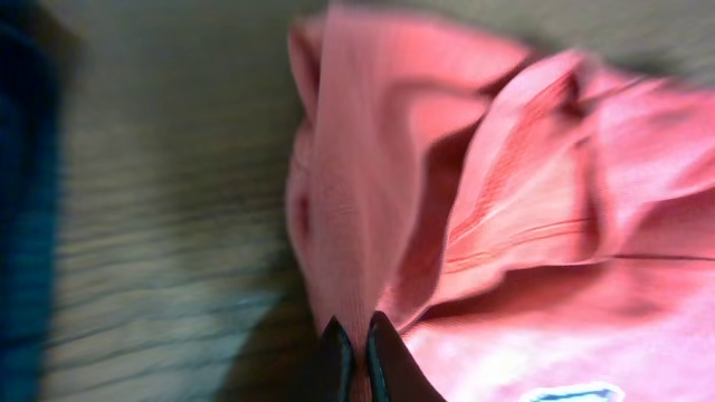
point 273,147 distance from viewpoint = 13.3 centimeters
camera proximity point 676,341 vs point 237,24 = point 237,24
camera-to-point 459,56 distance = 13.0 centimeters
distance from point 459,56 to point 273,147 = 7.5 centimeters
point 606,136 camera range = 13.1 centimeters
distance between point 676,341 and point 590,264 = 6.7 centimeters
